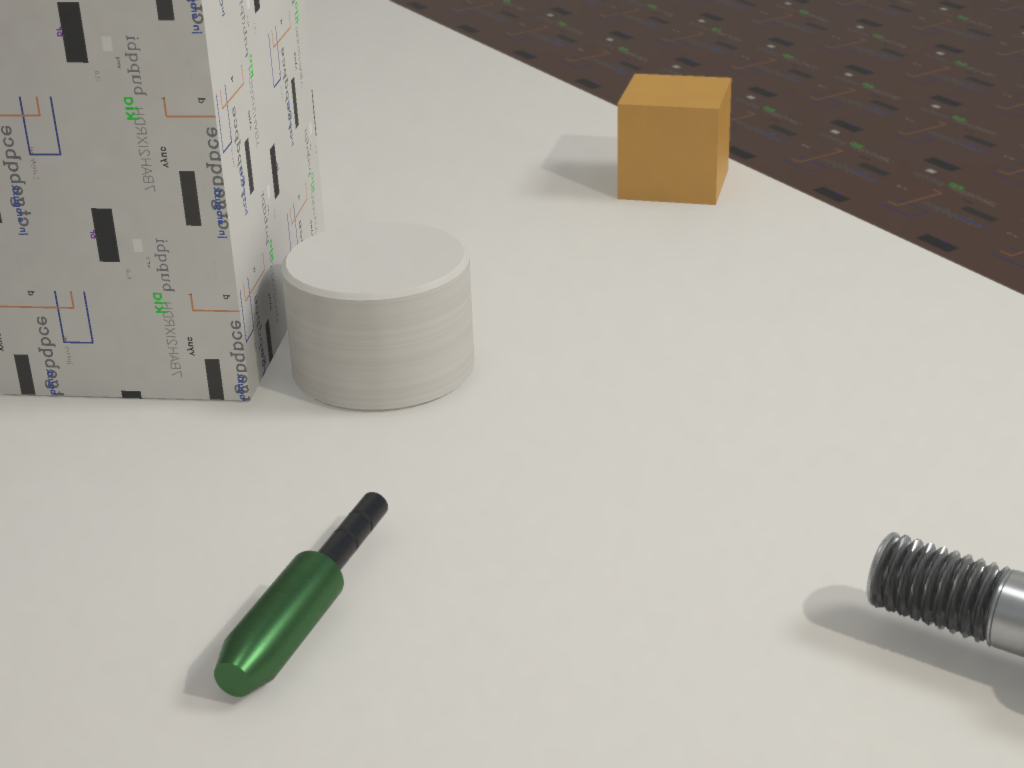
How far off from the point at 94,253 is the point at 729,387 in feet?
0.539

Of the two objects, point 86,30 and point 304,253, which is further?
point 304,253

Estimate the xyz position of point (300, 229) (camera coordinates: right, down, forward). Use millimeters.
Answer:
(-61, -45, 463)

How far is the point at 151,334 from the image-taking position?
0.409 metres

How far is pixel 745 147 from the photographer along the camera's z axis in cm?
245.8

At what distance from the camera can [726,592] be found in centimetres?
33.6

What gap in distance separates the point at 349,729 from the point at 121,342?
0.150 meters

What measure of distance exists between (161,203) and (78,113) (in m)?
0.029

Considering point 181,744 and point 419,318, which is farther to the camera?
point 419,318

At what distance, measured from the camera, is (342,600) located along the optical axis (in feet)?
1.107

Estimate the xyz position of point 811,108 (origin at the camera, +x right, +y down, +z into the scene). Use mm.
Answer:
(487, -448, 2610)

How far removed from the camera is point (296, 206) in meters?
0.458

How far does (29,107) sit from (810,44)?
268.5cm

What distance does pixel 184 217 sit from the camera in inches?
15.45

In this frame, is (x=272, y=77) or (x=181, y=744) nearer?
(x=181, y=744)

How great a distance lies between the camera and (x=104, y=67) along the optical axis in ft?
1.235

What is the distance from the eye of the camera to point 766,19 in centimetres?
308.2
